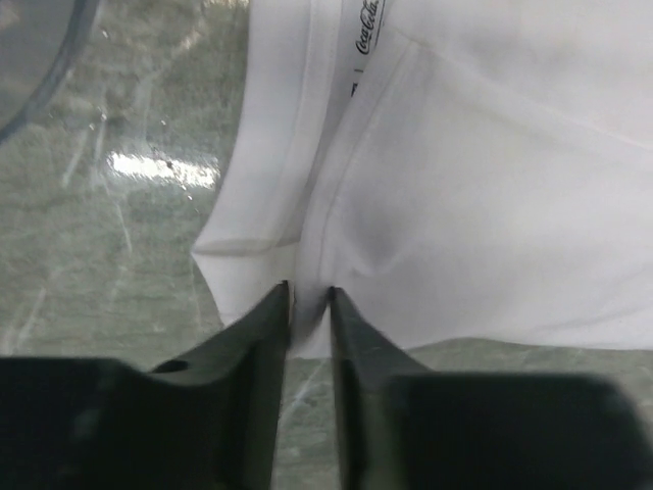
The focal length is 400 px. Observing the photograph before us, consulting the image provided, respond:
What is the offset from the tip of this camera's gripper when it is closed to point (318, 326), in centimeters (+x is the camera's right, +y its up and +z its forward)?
(0.3, -1.6, 2.2)

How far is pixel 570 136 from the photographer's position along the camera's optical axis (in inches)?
6.02

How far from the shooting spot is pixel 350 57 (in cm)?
13.5

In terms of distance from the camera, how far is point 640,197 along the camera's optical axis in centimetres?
16.5

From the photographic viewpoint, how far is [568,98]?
0.147m

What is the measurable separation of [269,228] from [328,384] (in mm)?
96

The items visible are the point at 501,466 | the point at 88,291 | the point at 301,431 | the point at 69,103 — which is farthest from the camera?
the point at 301,431

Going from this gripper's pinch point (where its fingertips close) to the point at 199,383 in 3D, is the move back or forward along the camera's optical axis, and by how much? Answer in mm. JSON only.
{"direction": "back", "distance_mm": 88}

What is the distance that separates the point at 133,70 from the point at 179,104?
0.058 feet

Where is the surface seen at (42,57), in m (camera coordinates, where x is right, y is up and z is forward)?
(-0.093, 0.062, 0.129)

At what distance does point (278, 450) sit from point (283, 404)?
3.7cm

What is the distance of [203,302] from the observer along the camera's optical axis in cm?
17.8

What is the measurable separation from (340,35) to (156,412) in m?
0.127

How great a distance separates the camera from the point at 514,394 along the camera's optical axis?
0.032 m

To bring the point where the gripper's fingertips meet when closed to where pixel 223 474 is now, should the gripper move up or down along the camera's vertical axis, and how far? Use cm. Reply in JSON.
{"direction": "down", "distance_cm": 2.6}

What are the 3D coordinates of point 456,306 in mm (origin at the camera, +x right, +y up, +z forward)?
(59, -27, 179)

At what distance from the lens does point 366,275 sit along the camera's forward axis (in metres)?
0.168

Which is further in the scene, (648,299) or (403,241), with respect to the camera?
(648,299)

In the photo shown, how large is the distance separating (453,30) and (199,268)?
0.436ft

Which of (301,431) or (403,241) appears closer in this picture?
(403,241)

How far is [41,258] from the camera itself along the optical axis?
0.526 ft

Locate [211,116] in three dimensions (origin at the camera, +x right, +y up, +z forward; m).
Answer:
(-0.041, 0.047, 0.144)

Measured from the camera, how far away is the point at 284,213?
159 mm

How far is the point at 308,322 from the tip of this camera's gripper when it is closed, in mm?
22

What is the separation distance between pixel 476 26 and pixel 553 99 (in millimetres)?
41

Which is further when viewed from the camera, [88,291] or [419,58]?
[88,291]

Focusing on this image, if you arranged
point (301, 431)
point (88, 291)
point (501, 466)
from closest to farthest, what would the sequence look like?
1. point (501, 466)
2. point (88, 291)
3. point (301, 431)
